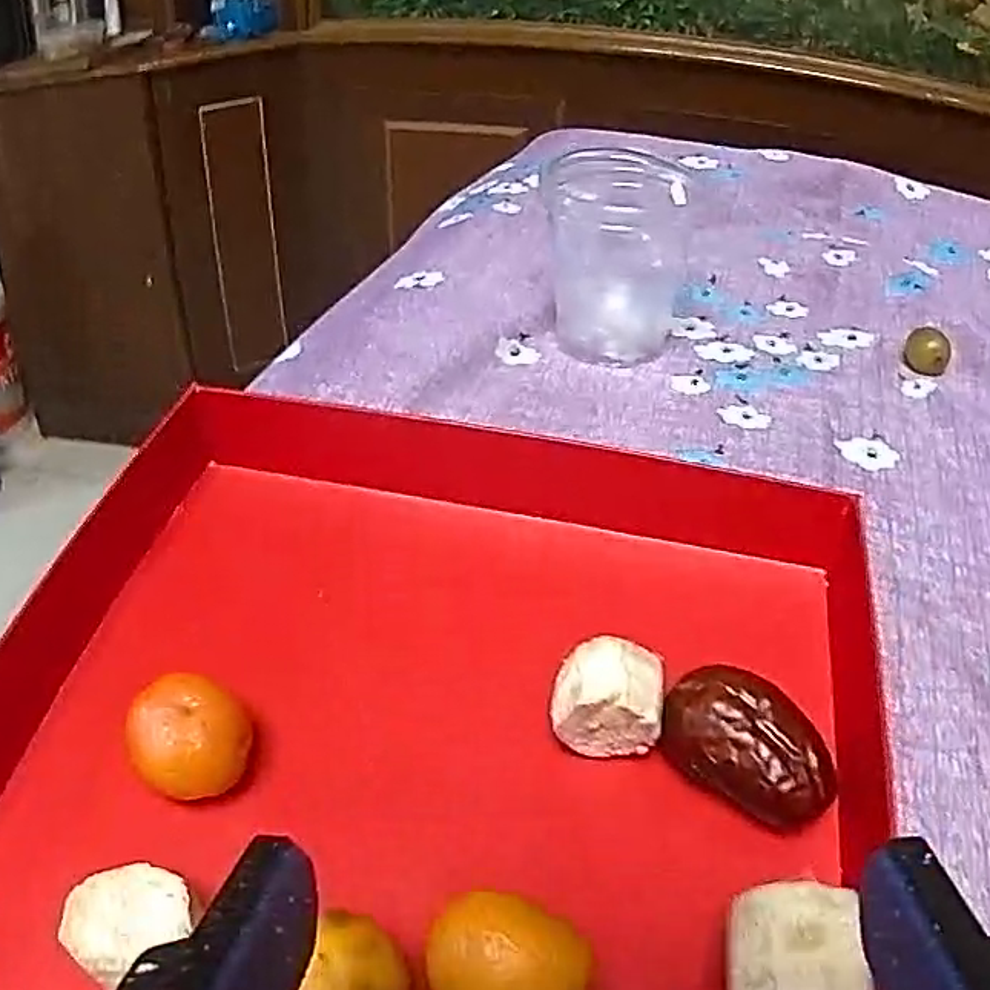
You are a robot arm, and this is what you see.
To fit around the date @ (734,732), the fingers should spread 32 mm.
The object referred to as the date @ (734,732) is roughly 51 mm long.
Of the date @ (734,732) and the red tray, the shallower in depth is the date.
